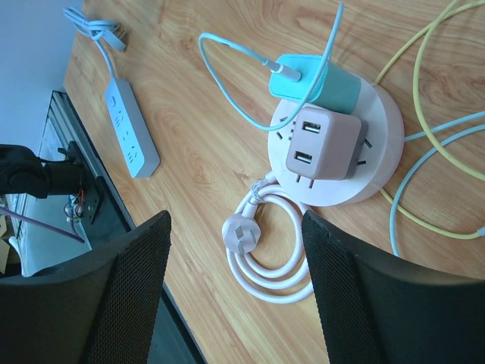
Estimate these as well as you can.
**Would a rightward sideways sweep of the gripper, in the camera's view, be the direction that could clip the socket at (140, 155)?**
No

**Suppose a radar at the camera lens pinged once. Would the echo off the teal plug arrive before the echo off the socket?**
Yes

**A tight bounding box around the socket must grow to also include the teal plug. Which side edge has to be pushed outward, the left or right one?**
Right

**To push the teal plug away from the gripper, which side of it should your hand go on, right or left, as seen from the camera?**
Left

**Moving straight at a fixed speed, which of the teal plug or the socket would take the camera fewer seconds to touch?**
The teal plug

